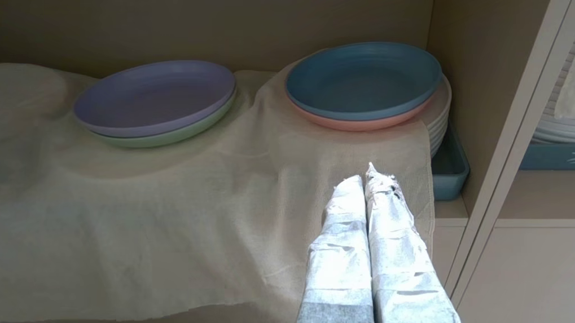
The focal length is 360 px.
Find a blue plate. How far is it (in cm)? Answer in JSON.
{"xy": [364, 80], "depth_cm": 50.1}
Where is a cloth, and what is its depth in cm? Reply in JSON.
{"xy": [126, 234], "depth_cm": 42.0}
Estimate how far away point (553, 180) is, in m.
0.490
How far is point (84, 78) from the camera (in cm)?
56.5
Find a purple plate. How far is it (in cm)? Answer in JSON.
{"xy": [158, 96], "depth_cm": 49.6}
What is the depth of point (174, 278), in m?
0.474
